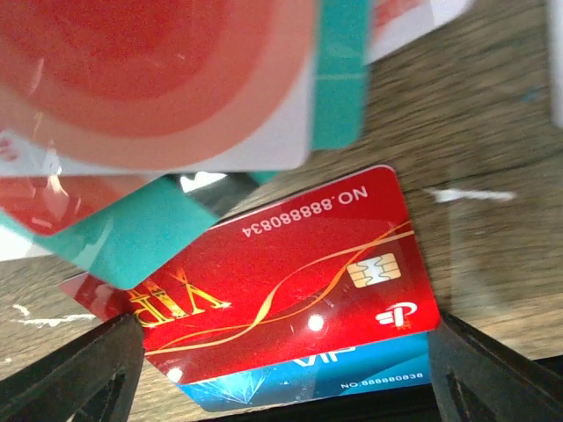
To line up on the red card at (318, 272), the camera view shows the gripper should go up.
